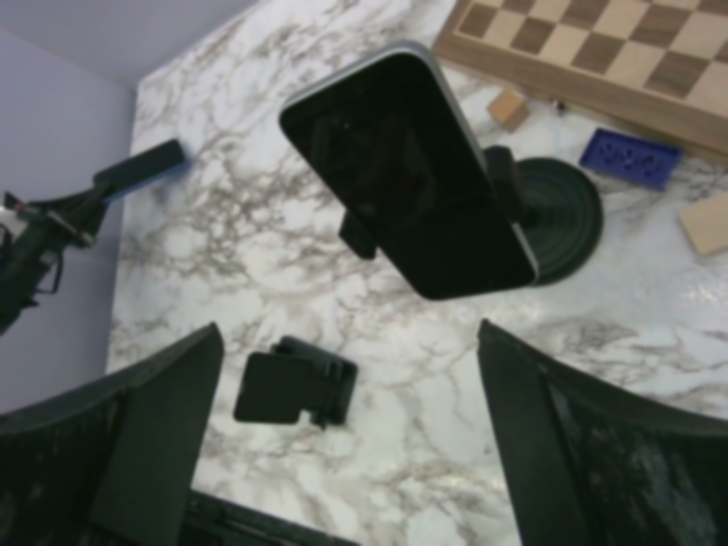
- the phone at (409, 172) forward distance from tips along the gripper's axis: 3.0 inches
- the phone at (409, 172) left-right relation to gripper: right
